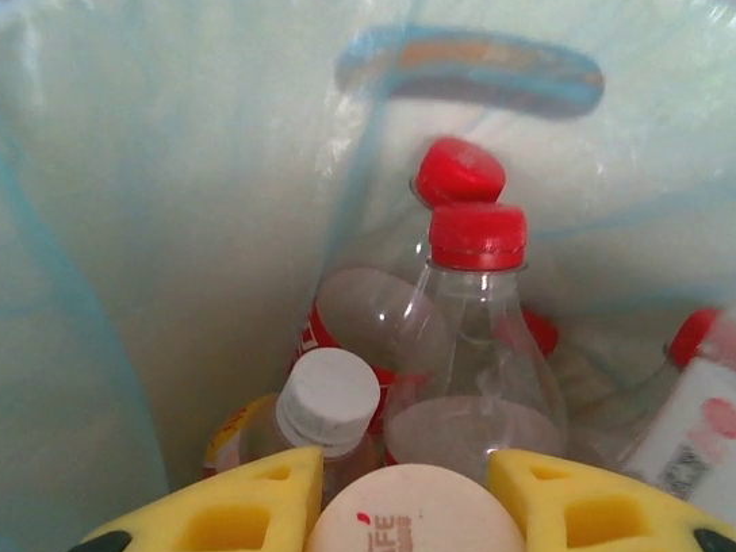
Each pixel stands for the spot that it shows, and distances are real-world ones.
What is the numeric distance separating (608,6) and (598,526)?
145 millimetres

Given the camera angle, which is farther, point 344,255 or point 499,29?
point 344,255

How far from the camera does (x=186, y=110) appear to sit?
0.133 metres

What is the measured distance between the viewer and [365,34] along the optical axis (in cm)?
15.6

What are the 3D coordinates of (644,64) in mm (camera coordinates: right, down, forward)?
(85, -65, 159)

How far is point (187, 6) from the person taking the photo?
0.401 feet

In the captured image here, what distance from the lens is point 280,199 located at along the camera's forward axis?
175 millimetres

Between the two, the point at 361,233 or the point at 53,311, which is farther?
the point at 361,233

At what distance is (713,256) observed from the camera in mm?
176

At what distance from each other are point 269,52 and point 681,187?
13.9 centimetres

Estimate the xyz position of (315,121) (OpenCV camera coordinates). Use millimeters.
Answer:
(-16, -49, 169)

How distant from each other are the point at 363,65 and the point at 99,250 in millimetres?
93

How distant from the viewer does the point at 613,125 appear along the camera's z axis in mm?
177

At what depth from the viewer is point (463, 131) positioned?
0.635 ft

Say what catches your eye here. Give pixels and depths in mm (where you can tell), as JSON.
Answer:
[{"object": "blue-green liner", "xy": [107, 240], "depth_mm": 129}, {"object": "white-capped bottle", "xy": [330, 399]}]

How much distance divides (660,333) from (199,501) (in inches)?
7.31

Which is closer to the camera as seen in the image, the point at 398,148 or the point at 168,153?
the point at 168,153

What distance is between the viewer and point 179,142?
13.6cm
